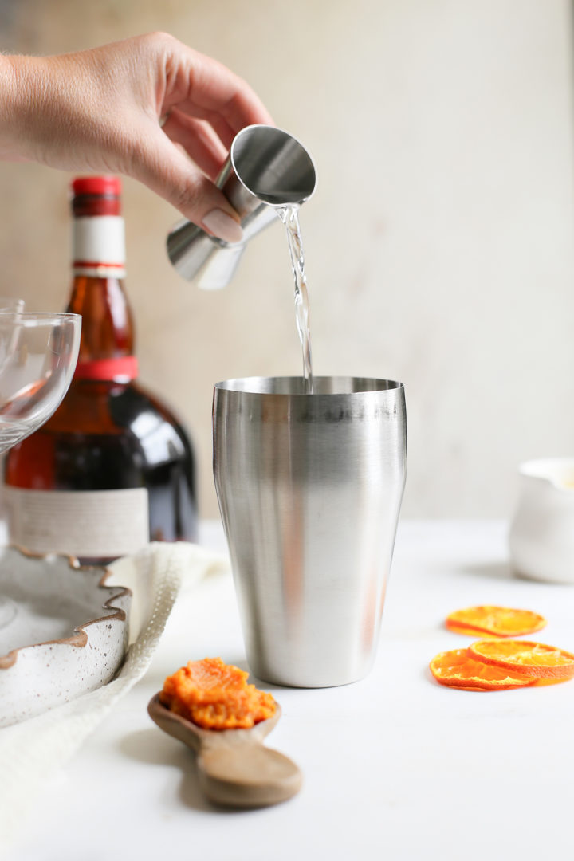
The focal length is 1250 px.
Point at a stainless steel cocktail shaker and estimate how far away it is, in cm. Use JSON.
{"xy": [309, 516], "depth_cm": 54.4}
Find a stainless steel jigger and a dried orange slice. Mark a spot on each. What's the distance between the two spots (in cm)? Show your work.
Stainless steel jigger: at (251, 197), depth ≈ 63.2 cm
Dried orange slice: at (473, 673), depth ≈ 57.5 cm
Offset in the image plane ≈ 25.2 cm
Depth offset = 63.2 - 57.5 = 5.7 cm
Distance = √(offset in the image plane² + depth offset²) = √(25.2² + 5.7²) = 25.8 cm
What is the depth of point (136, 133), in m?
0.650
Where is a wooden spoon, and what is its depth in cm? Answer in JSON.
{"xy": [233, 760], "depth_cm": 47.2}
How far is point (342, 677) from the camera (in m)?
0.564
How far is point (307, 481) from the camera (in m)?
0.541
